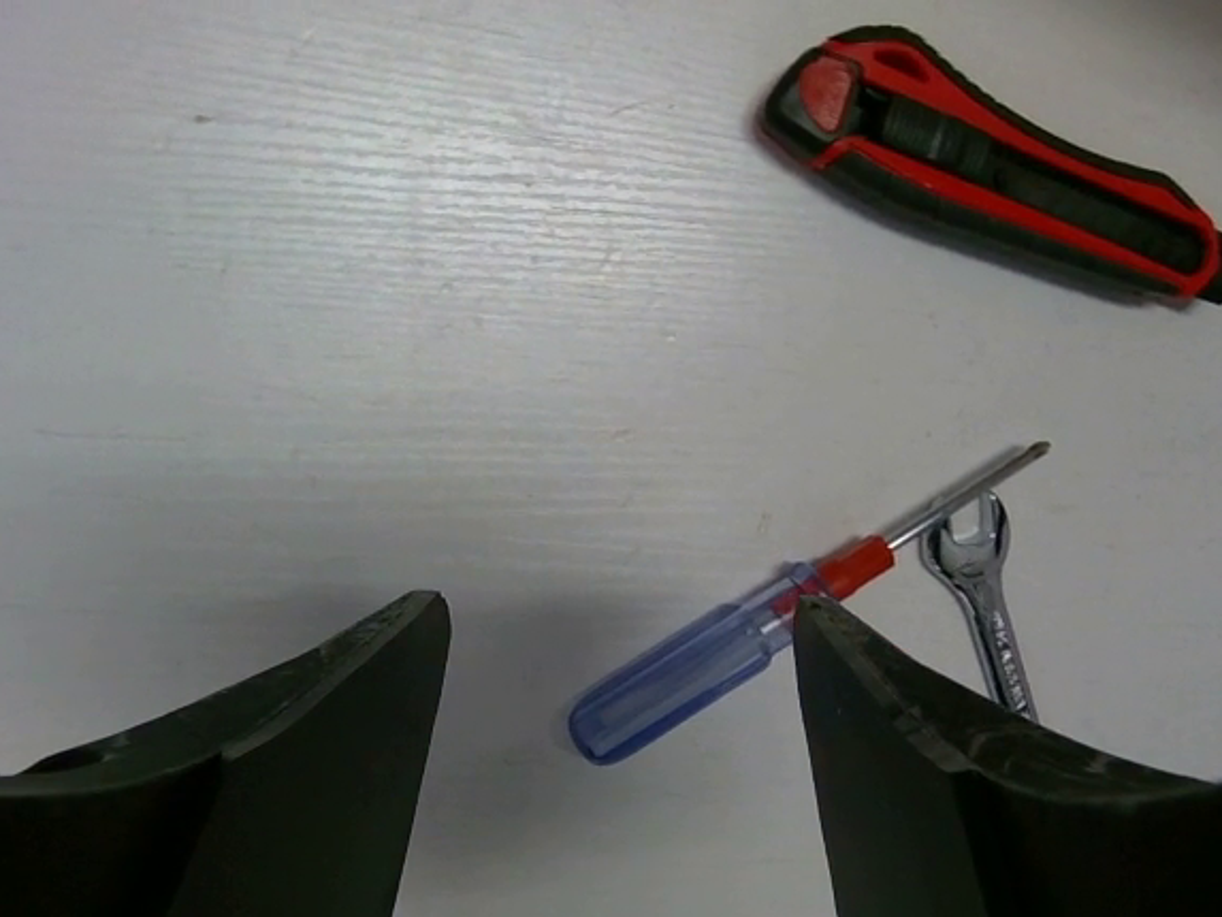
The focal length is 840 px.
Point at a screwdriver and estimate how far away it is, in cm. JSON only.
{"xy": [647, 698], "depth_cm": 22.8}
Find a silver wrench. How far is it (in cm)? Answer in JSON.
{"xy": [969, 564], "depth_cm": 25.9}
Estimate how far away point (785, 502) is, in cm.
24.2
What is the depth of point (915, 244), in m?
0.238
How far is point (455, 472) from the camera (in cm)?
21.7
